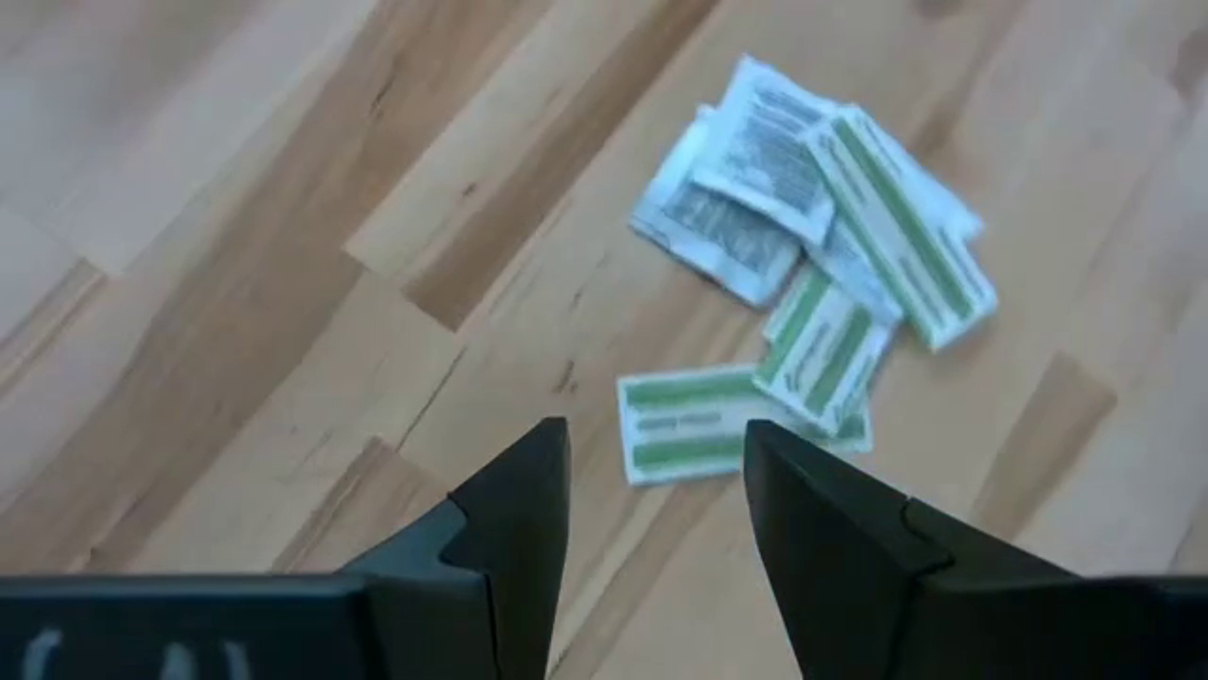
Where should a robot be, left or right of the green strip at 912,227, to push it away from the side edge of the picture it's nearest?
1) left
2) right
2
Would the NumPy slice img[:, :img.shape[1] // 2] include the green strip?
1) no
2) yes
1
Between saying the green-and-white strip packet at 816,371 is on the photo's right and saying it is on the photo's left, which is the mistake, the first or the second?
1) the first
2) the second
2
